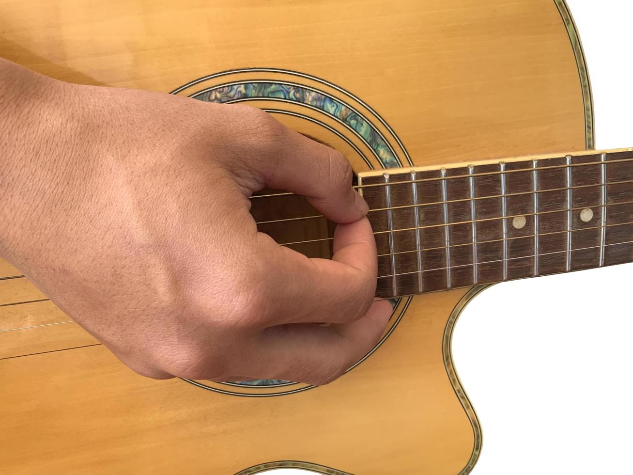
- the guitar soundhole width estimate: 143mm
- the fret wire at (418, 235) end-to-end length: 55mm
